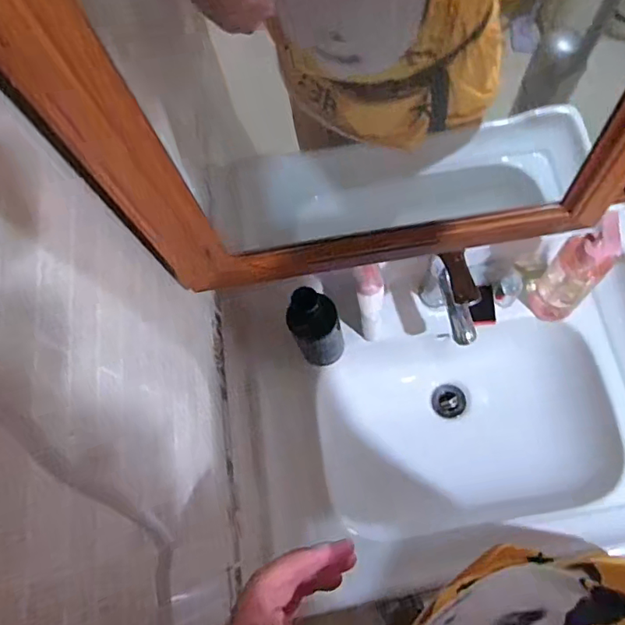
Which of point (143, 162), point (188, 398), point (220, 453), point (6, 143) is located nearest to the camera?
point (6, 143)

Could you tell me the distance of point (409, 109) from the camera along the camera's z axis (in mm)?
806

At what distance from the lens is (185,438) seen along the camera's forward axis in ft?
1.661

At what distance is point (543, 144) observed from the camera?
2.843 ft

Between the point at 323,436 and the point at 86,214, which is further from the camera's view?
the point at 323,436

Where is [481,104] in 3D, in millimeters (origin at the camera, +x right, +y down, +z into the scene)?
(284, -348, 864)

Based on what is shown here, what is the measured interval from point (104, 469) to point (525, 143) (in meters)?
0.821

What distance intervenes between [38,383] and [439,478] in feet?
2.422

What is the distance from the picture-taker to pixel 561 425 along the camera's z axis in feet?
2.627

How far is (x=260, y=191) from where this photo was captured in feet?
3.035

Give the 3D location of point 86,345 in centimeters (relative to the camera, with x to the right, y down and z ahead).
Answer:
(-14.6, 2.2, 36.0)

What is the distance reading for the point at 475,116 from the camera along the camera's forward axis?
0.874 meters

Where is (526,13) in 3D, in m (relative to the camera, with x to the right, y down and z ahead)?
(0.807, -1.125, 1.930)

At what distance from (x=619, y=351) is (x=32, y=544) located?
0.770 meters

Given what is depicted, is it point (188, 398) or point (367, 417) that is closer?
point (188, 398)

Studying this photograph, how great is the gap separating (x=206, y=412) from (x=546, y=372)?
55.1 cm

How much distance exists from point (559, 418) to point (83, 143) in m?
0.759

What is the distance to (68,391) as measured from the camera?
0.330 m

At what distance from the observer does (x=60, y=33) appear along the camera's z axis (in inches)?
10.61

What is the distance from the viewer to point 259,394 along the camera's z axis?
0.771m

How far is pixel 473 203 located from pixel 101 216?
69.9 cm

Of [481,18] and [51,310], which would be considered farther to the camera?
[481,18]

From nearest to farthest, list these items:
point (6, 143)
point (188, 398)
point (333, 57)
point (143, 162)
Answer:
1. point (6, 143)
2. point (143, 162)
3. point (188, 398)
4. point (333, 57)
